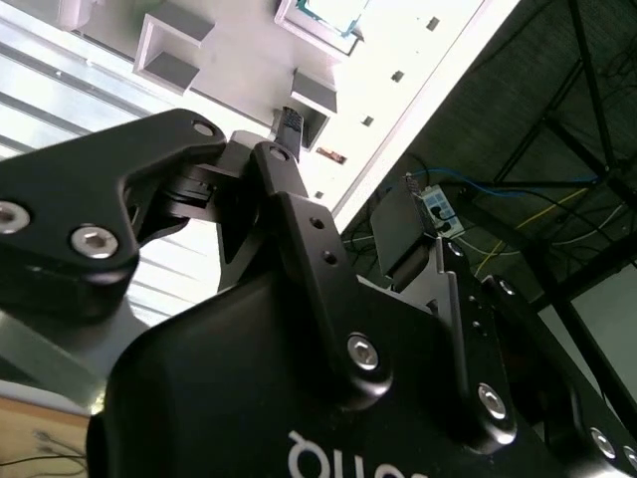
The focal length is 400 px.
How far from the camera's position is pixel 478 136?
120.5cm

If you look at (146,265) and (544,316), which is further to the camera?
(544,316)

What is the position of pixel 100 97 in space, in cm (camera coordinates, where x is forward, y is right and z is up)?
(29.9, -16.5, 10.7)

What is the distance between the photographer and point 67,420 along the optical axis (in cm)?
91.8

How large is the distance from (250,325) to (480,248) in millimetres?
1536

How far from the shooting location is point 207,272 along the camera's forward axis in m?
0.421

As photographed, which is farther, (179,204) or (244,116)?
(244,116)

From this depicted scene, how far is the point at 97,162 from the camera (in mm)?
78

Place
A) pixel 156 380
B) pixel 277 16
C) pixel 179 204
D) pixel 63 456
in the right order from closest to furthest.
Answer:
pixel 156 380, pixel 179 204, pixel 277 16, pixel 63 456

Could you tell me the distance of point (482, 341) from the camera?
8.9 centimetres

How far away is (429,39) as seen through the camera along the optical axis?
270mm

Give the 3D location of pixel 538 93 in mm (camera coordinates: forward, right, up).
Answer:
(1114, 635, 412)

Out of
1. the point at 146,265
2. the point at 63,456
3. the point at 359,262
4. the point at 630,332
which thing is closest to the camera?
the point at 146,265

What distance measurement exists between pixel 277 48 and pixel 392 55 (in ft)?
0.266

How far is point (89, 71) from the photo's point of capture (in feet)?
0.940

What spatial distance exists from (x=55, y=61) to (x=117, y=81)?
4.4 cm

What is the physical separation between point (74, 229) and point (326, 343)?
0.150ft

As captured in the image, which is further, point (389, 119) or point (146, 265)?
point (146, 265)

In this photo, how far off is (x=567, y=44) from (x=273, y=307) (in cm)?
128.2

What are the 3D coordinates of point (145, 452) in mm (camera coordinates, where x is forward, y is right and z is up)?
(50, -22, -28)

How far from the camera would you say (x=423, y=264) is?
0.413 ft

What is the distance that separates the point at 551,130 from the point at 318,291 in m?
1.338

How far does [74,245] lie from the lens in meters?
0.061
